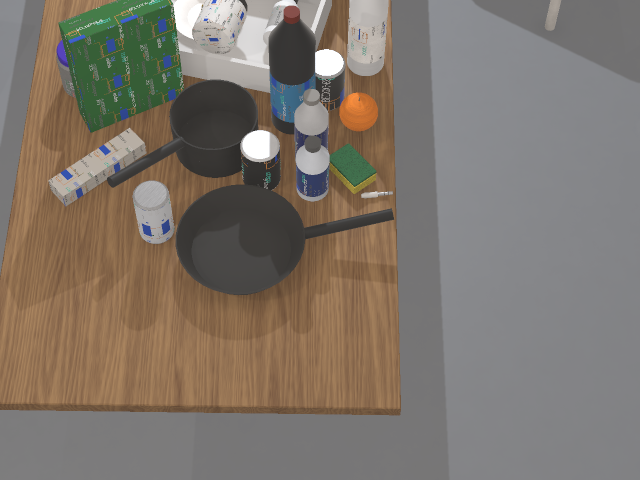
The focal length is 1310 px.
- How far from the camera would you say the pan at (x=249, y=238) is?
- about 2.46 metres
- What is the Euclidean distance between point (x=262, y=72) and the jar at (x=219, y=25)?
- about 0.12 metres
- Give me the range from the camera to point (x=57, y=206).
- about 2.50 metres
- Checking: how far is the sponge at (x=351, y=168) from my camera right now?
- about 2.52 metres
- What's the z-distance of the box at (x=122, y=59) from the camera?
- about 2.47 metres
